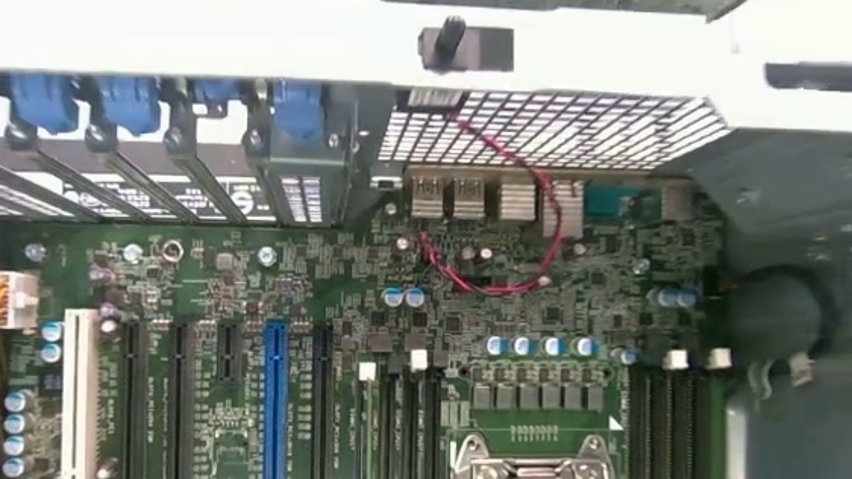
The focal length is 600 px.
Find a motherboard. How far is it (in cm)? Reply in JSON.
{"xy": [231, 390], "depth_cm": 26.2}
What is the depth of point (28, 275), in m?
0.255
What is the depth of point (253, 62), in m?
0.115
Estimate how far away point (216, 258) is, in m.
0.263
